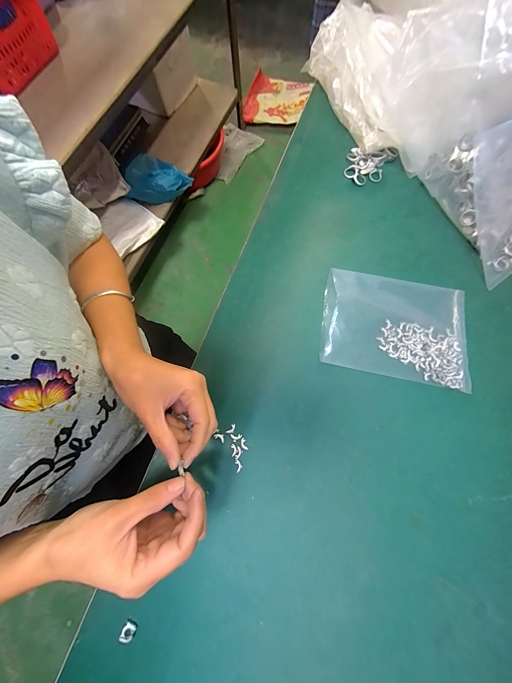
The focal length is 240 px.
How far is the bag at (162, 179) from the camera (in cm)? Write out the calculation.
Endpoints: (124, 178), (193, 178)
Actual size ≈ 28.9 cm
Size in the image = 193 - 124 = 69 px
Distance from the camera = focal length × actual size / size in the image = 240 × 28.9 / 69 = 100.5 cm
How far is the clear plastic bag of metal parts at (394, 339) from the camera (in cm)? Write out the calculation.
Endpoints: (322, 316), (466, 342)
Actual size ≈ 19.3 cm
Size in the image = √((466 - 322)² + (342 - 316)²) = 146 px
Distance from the camera = focal length × actual size / size in the image = 240 × 19.3 / 146 = 31.7 cm
